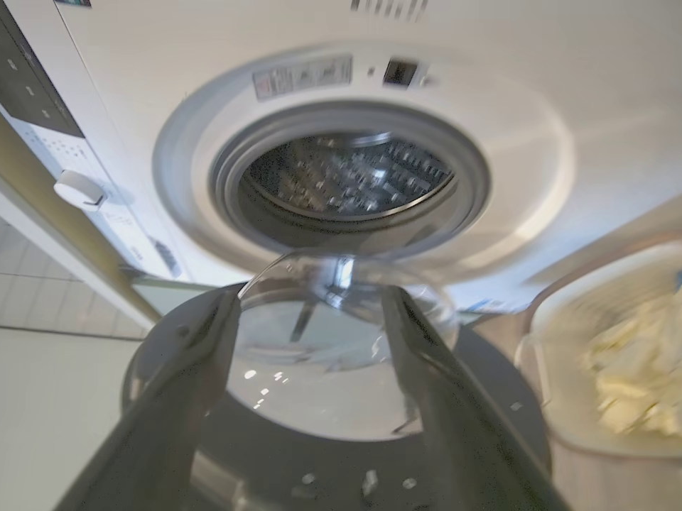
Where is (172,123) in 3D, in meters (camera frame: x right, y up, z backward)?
(-0.154, 0.122, -0.306)

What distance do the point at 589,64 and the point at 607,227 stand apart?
253 mm

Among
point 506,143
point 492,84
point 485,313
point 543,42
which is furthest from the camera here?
point 485,313

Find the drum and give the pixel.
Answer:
(351, 184)

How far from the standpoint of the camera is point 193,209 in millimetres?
426

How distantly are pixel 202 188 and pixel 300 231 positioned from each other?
0.178 m

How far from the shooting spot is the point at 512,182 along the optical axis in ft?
1.237

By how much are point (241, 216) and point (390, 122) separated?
23.8 centimetres

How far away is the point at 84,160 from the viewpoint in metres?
0.350

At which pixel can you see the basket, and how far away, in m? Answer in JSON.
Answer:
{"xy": [542, 327], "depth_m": 0.568}

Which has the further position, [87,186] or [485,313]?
[485,313]

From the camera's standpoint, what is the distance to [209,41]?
0.756 feet

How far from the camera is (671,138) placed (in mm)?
288

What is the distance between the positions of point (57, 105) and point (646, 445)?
29.62 inches

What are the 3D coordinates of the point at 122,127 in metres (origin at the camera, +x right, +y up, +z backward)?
(-0.204, 0.120, -0.306)

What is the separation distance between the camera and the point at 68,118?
29.7cm

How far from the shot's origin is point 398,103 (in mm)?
294

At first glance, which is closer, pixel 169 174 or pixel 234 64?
pixel 234 64

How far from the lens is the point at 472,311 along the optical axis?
0.737 meters
